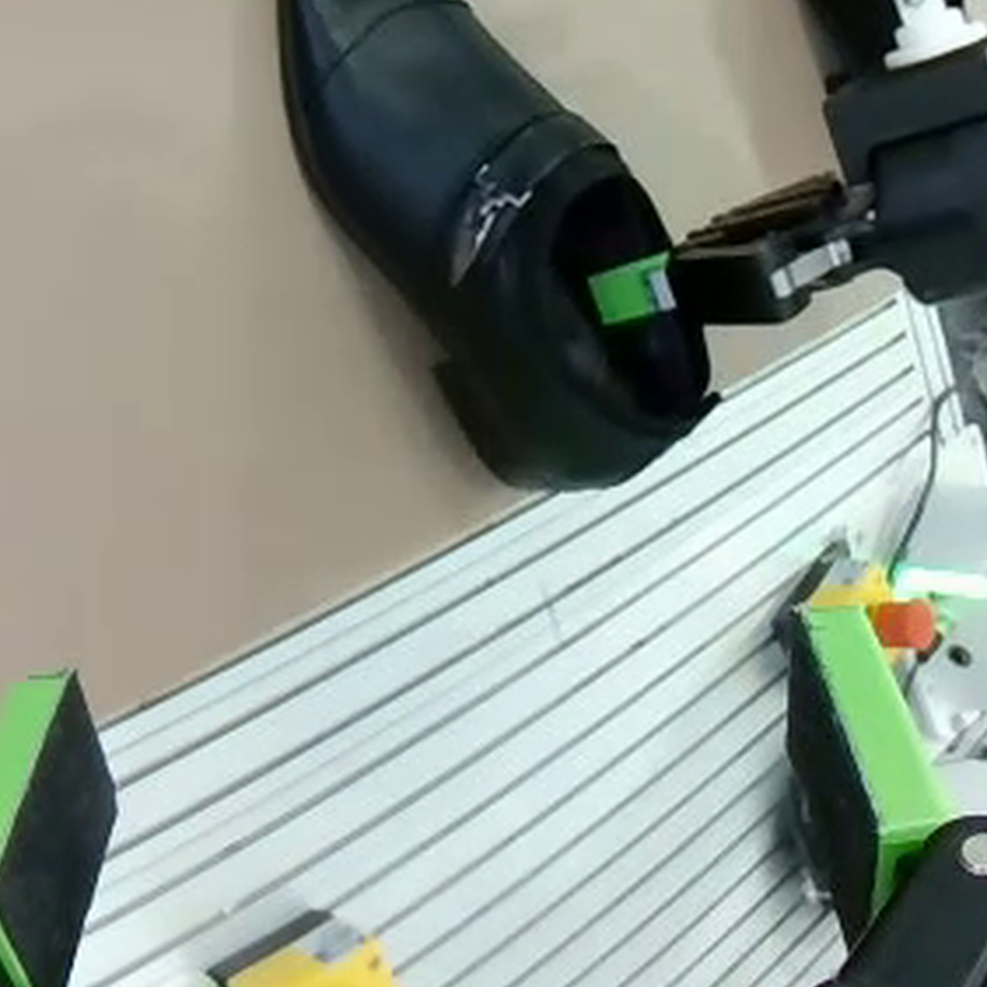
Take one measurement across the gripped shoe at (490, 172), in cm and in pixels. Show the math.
Physical size ≈ 10.3 cm
Edges: (362, 254), (578, 118)
Size in pixels = √((578 - 362)² + (254 - 118)²) = 255 px
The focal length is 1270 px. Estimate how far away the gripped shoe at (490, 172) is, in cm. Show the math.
Distance from the camera = focal length · physical size / size in pixels = 1270 · 10.3 / 255 = 51.3 cm
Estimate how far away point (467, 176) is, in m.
0.49
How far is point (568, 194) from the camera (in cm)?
48.4
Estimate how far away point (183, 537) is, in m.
0.47
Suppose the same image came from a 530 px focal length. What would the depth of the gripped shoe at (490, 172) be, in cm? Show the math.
Distance from the camera = focal length · physical size / size in pixels = 530 · 10.3 / 255 = 21.4 cm
